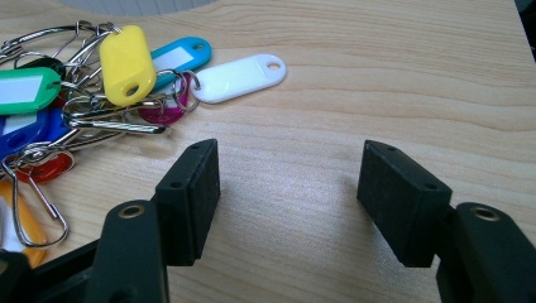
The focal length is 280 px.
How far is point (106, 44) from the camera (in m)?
0.120
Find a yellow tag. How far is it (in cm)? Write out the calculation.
Position in the image: (129, 73)
Endpoints: (103, 72), (150, 59)
Apparent size = √((150 - 103)² + (72 - 59)²) = 49 px
Actual size ≈ 2.0 cm
Depth = focal length · actual size / apparent size = 280 · 2.0 / 49 = 11.4 cm
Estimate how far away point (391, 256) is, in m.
0.097
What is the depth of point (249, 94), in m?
0.132
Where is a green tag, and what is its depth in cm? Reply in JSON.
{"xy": [30, 86], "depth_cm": 11.2}
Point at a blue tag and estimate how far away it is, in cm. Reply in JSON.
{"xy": [181, 56], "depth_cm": 13.6}
